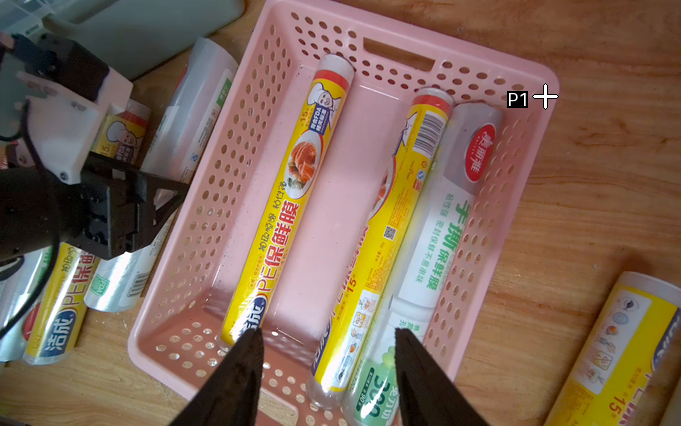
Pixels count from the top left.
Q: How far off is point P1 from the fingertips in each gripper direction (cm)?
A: 16.2 cm to the right, 7.8 cm up, 13.9 cm forward.
